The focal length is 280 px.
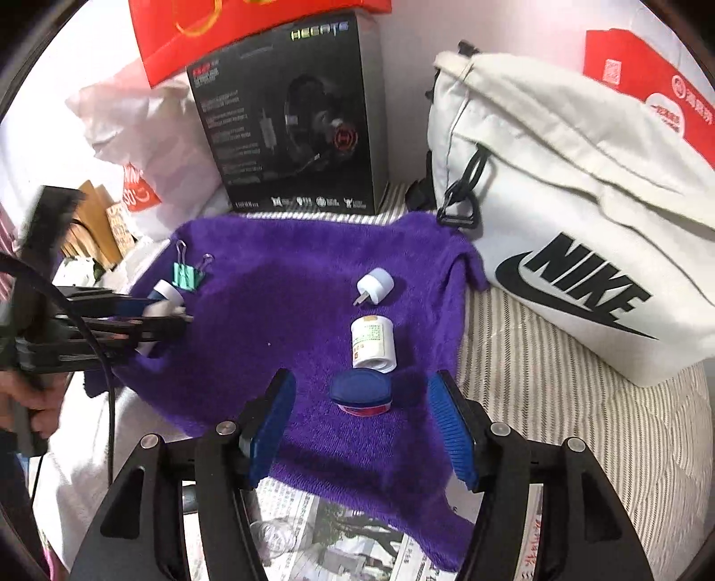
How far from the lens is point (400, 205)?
326mm

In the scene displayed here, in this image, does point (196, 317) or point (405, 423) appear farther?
point (196, 317)

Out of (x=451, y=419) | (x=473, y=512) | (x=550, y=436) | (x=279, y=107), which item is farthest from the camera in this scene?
(x=279, y=107)

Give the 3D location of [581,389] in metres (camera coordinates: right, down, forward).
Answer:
(0.173, 0.068, 0.160)

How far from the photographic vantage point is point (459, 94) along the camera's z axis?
14.5cm

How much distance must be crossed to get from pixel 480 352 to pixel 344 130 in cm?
23.9

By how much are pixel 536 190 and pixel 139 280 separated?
1.273 ft

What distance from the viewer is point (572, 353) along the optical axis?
18.1 cm

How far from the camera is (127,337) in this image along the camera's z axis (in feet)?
0.419

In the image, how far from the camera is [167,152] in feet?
0.769

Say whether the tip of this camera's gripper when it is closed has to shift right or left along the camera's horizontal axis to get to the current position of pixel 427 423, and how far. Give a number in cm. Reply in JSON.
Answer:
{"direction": "right", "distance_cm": 3.9}

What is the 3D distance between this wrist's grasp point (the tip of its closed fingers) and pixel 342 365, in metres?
0.067

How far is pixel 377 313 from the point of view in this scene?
21.8 centimetres

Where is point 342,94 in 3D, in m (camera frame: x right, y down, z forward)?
(-0.019, -0.196, 0.202)

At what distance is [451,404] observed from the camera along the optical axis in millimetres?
90

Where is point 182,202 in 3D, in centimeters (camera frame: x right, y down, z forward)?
(-24.7, -13.9, 29.7)

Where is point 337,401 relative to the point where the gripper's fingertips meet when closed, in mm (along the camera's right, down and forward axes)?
(-16, 18, 19)

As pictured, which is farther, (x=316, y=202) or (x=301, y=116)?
(x=316, y=202)

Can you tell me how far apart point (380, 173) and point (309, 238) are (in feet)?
0.408

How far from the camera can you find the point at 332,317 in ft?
0.724

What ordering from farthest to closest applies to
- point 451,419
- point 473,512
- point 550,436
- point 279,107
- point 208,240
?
point 208,240
point 279,107
point 550,436
point 473,512
point 451,419

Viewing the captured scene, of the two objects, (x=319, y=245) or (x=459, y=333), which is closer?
(x=459, y=333)

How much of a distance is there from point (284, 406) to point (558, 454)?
0.323 feet

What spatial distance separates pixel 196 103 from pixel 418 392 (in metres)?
0.384

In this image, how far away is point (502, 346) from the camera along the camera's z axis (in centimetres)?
19.6

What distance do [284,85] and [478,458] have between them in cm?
31.3

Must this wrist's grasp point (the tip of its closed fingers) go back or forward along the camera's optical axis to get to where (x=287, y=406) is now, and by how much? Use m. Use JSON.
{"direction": "back", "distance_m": 0.032}
